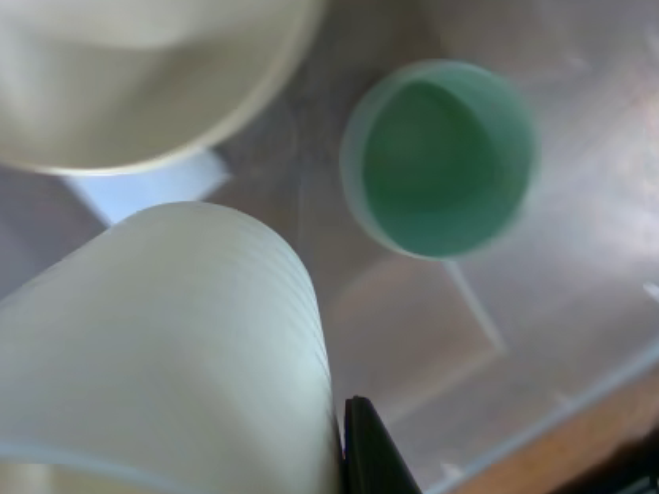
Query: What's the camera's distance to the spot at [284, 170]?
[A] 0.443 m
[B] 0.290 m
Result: [B] 0.290 m
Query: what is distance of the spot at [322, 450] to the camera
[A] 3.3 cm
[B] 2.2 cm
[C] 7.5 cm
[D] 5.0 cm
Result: [C] 7.5 cm
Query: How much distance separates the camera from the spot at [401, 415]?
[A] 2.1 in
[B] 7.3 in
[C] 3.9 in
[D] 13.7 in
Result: [D] 13.7 in
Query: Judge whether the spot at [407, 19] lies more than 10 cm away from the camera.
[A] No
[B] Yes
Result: [B] Yes
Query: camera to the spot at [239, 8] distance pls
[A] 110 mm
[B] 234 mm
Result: [B] 234 mm
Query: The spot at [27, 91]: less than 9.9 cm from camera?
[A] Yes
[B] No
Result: [B] No
